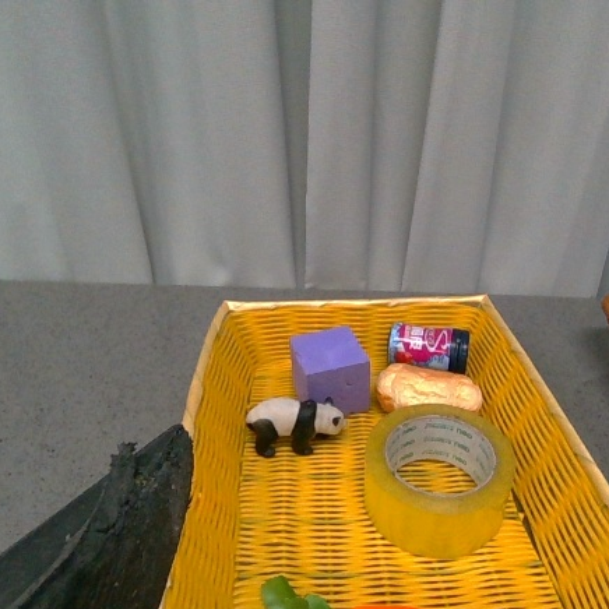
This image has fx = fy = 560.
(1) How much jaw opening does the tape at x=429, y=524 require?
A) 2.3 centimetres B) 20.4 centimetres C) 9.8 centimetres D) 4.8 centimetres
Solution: C
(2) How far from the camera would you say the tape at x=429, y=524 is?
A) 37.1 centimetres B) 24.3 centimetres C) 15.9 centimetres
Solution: A
